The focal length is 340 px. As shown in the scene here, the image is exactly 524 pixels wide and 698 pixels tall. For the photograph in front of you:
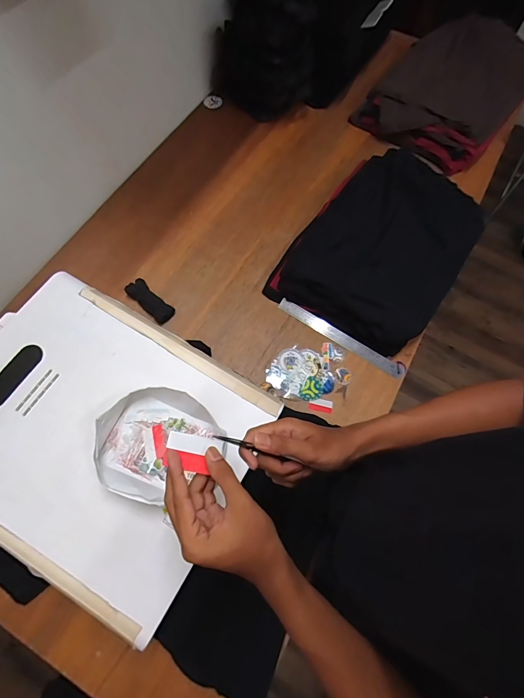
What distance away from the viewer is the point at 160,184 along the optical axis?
0.968 metres

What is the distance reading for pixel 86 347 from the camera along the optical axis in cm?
60.8

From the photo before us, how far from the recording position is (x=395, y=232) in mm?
874

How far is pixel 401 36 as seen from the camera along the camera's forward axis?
1.208 meters

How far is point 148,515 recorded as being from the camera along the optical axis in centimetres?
54.3

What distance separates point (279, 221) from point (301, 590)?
0.819 metres

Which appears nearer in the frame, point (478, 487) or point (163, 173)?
point (478, 487)

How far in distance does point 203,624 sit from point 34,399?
46.4 cm

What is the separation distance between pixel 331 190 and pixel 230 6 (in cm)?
59.9

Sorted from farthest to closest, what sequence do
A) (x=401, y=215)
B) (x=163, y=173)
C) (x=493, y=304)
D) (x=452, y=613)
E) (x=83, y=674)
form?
1. (x=493, y=304)
2. (x=163, y=173)
3. (x=401, y=215)
4. (x=83, y=674)
5. (x=452, y=613)

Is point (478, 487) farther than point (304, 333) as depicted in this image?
No

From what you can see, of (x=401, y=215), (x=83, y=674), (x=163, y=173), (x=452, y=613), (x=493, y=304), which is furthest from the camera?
(x=493, y=304)

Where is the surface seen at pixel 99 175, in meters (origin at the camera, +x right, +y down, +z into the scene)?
(-0.448, -0.479, 0.943)

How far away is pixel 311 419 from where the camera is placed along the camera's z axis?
706 mm

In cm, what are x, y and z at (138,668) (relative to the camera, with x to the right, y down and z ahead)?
(-21.3, 55.0, 58.9)

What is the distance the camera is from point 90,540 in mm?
517

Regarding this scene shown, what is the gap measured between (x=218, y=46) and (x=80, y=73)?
0.467m

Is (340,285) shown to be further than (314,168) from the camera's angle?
No

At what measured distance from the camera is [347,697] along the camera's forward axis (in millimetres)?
295

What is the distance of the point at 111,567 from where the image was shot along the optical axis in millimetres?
506

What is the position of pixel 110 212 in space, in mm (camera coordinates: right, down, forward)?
(-415, -375, 938)

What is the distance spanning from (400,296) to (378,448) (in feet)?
1.650

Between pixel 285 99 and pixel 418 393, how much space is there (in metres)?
1.272
